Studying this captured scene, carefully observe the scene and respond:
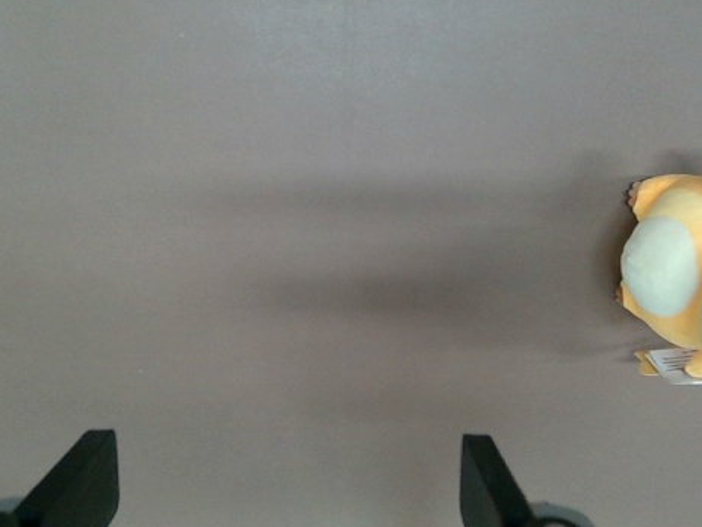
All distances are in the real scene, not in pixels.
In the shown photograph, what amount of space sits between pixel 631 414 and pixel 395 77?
16.48 inches

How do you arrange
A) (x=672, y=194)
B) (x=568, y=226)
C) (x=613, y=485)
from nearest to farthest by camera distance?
(x=672, y=194), (x=568, y=226), (x=613, y=485)

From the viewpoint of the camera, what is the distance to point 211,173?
0.556 metres

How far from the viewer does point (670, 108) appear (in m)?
0.531

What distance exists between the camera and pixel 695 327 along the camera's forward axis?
21.16 inches

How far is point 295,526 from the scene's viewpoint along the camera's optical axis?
2.253ft

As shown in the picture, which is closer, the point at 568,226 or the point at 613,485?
the point at 568,226

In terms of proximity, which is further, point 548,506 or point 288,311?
point 548,506

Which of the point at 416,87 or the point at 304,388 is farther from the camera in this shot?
the point at 304,388

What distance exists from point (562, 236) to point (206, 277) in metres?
0.346

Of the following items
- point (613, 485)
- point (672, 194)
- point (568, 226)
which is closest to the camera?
point (672, 194)

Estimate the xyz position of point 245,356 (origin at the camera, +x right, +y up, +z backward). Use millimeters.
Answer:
(-108, -95, -620)

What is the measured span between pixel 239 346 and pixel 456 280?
228 mm

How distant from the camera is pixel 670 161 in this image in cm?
54.5

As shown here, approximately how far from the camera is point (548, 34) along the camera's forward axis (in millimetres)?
513

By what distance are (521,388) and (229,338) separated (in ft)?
0.995

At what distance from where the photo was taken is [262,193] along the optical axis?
22.16 inches

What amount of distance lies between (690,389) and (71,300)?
660 millimetres

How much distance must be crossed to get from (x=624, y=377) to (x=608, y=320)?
0.216ft

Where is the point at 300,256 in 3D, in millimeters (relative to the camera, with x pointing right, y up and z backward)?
(-49, 7, -585)

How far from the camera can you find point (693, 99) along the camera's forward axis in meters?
0.528

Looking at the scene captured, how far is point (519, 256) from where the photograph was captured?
1.915ft

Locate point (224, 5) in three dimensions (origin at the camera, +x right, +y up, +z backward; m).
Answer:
(-0.110, 0.224, -0.508)
